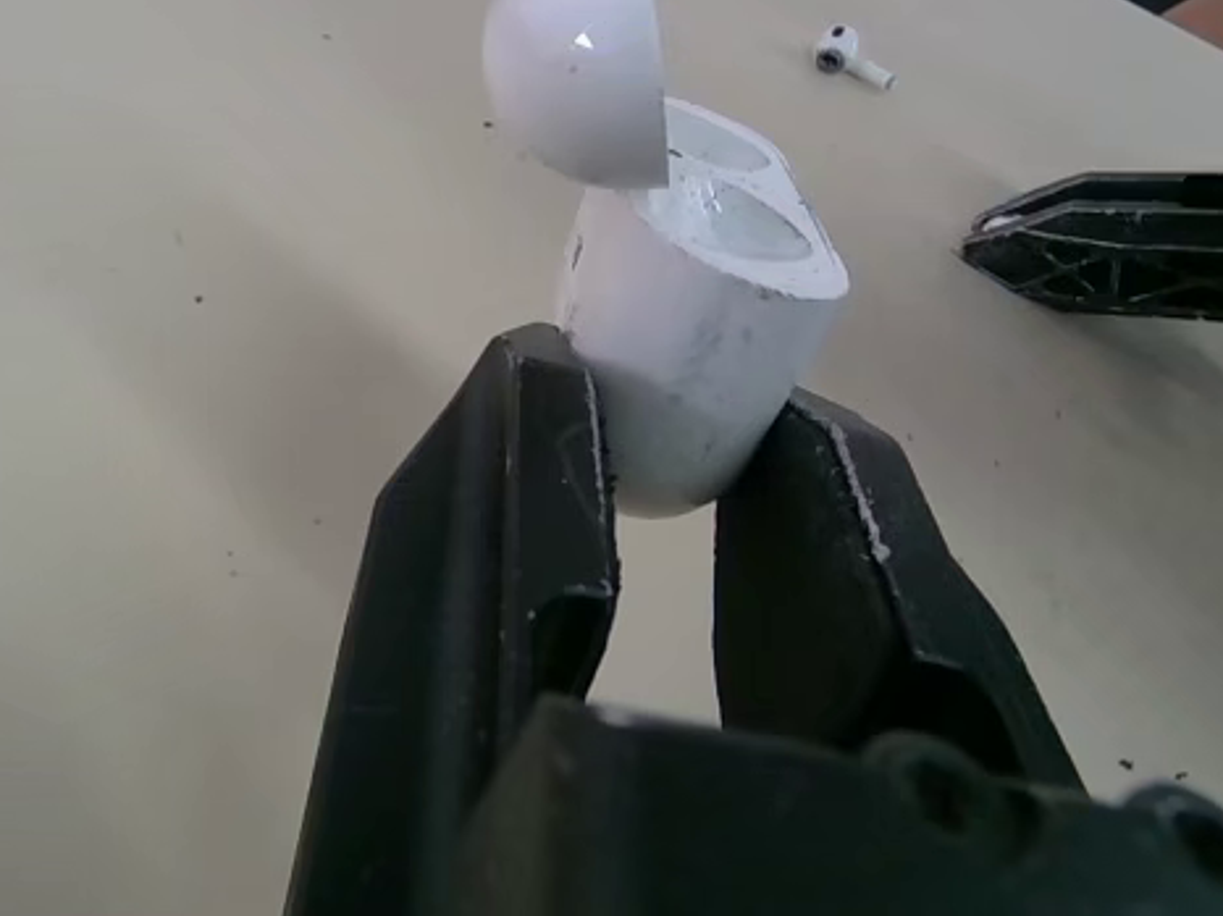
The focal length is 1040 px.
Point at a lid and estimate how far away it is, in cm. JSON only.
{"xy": [573, 53], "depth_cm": 7.0}
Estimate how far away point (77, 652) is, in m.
0.13
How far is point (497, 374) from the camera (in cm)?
8.1
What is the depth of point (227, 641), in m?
0.13
